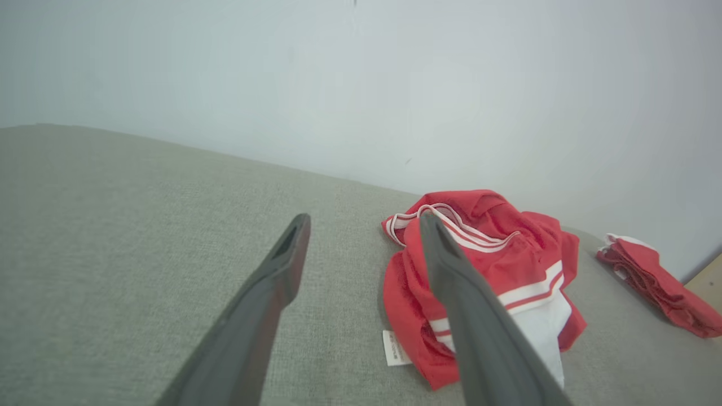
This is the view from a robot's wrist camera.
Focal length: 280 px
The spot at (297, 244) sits 9.2 centimeters from the camera.
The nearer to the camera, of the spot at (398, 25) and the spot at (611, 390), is the spot at (611, 390).
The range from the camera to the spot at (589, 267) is 42.6 centimeters.
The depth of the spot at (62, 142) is 31.5 centimeters.
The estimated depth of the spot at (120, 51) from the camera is 43.6 centimeters.
